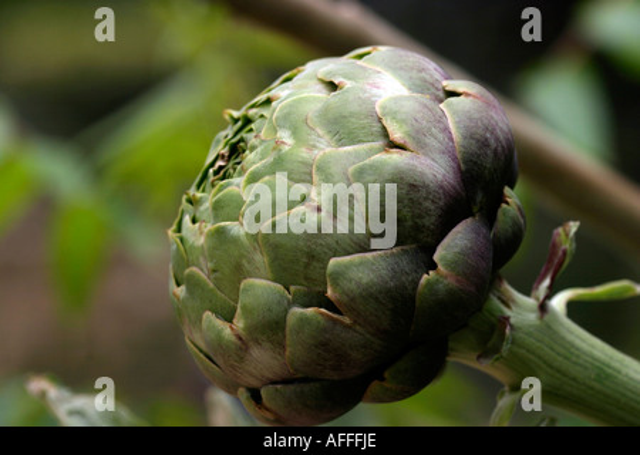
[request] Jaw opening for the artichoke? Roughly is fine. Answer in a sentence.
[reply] The span of the artichoke from edge to edge is 10cm.
